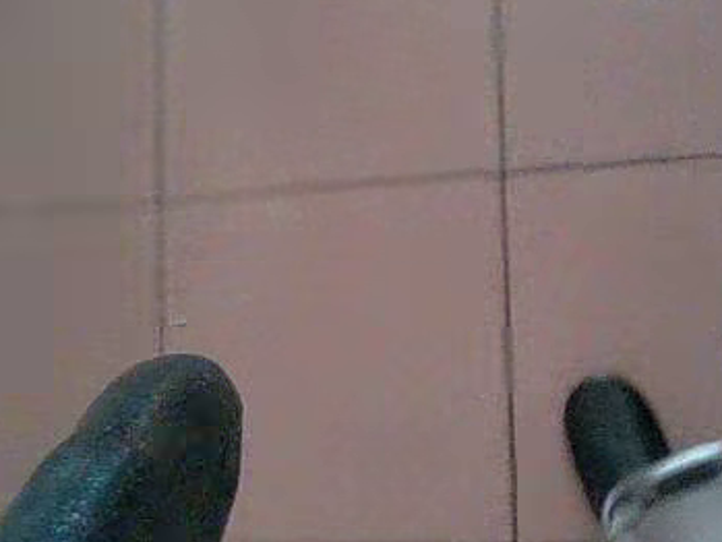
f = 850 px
Q1. How far is the point at <131, 298> from where the picture was taken in cm?
A1. approximately 74.2cm

Q2. Calculate the distance from the point at <172, 65> to the point at <315, 125>. Give it in cm.
A2. approximately 14.1cm

Q3. How far from the point at <131, 298> is the point at <381, 404> in cm?
A3. approximately 23.6cm

Q4. The point at <412, 241> and the point at <234, 462>: which of them is farther from the lens?
A4. the point at <412, 241>

Q5. What's the distance to the point at <315, 125> from the camera position in cm?
A5. approximately 71.6cm

Q6. Depth reading at the point at <720, 42> in cm?
A6. approximately 63.2cm

Q7. Is the gap between the camera and the point at <172, 65> smaller than 180cm? True or false?
A7. true

